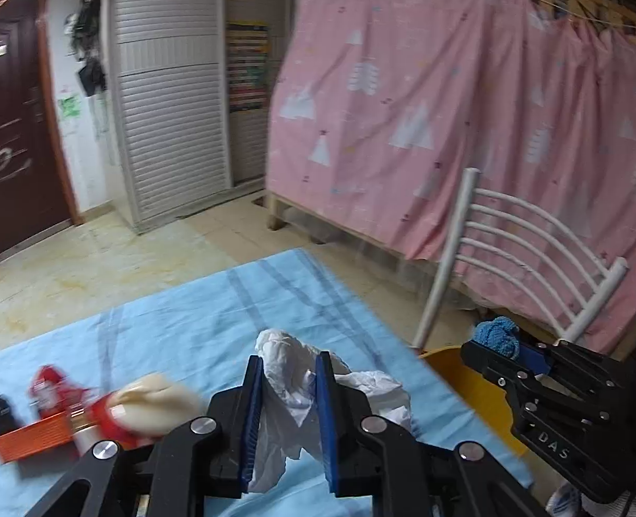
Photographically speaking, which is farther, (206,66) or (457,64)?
(206,66)

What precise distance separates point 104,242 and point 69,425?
200.7cm

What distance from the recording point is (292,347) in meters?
0.116

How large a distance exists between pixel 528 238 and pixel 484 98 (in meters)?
0.566

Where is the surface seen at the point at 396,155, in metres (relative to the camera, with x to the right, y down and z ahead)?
(0.339, -0.442, 1.305)

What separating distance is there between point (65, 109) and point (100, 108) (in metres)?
0.421

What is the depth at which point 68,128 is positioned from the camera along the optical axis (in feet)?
5.259

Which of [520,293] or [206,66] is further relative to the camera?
[206,66]

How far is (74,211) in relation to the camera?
1886 mm

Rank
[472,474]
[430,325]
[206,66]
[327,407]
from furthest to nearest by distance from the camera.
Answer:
[206,66]
[430,325]
[327,407]
[472,474]

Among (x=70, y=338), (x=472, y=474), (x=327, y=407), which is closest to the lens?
(x=472, y=474)

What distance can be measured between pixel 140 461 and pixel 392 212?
4.493 ft

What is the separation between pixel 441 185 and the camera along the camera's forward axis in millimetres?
1214

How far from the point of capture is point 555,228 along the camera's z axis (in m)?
0.967

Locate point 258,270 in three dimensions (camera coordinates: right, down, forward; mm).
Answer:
(-72, 15, 388)

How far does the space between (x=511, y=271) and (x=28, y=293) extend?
96.53 inches

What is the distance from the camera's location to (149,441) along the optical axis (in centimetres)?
18.1

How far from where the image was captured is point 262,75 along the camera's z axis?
81.11 inches

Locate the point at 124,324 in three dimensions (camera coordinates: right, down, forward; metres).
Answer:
(-0.207, 0.068, 0.295)

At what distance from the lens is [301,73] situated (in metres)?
1.447

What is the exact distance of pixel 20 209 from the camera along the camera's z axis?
1.539 m

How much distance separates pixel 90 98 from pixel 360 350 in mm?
2273

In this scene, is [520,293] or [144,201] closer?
[520,293]
